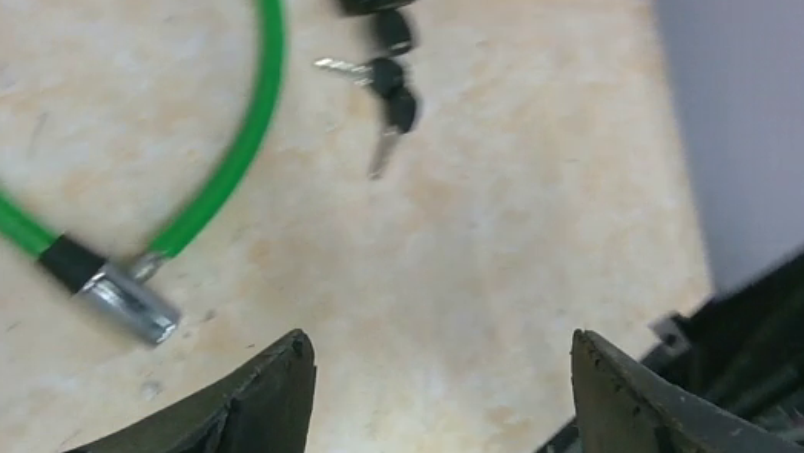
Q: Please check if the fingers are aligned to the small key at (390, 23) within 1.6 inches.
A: no
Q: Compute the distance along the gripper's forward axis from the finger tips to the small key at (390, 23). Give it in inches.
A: about 10.3 inches
